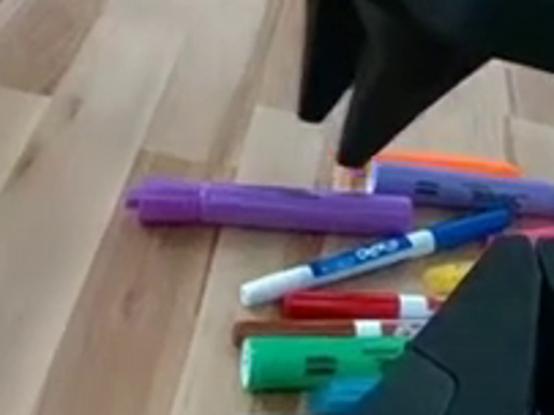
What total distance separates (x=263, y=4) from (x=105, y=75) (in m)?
0.111

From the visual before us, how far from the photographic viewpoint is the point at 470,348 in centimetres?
7.4

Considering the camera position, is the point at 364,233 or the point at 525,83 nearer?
the point at 364,233

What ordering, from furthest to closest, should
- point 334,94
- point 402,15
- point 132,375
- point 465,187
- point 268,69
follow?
point 268,69 → point 465,187 → point 334,94 → point 132,375 → point 402,15

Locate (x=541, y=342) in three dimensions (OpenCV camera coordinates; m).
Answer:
(0.025, 0.013, 0.081)

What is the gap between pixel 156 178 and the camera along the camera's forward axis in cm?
39.0

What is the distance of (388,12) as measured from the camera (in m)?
0.302

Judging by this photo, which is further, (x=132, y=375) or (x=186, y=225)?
(x=186, y=225)

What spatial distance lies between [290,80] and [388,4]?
169mm

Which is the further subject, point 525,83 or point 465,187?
point 525,83

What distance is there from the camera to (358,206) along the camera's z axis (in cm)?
39.7

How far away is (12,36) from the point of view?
451mm

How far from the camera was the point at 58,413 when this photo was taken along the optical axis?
326mm

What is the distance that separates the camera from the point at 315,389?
33.9 cm

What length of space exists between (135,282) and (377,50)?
134mm

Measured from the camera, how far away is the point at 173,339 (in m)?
0.353

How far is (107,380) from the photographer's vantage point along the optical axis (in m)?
0.337

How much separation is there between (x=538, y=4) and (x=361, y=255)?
0.515 ft

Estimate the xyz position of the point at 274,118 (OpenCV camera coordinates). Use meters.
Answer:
(0.000, -0.044, 0.446)

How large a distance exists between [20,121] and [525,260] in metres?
0.350

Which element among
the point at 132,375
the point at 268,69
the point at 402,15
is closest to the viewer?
the point at 402,15

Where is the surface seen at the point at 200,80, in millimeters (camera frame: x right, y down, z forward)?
(-36, -64, 455)

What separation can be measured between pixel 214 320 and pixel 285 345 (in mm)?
36
